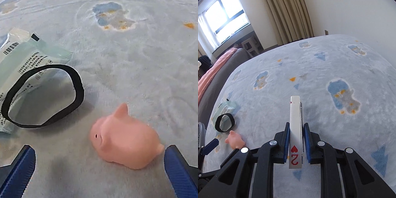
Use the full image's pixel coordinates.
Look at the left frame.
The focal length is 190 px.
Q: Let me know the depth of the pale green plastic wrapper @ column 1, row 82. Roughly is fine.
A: ~14 cm.
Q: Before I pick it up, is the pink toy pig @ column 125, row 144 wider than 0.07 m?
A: No.
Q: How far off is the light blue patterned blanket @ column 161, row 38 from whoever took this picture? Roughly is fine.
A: ~21 cm.
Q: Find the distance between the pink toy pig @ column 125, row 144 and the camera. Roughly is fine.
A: ~12 cm.
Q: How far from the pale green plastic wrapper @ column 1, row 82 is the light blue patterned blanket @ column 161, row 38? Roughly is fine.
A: ~18 cm.
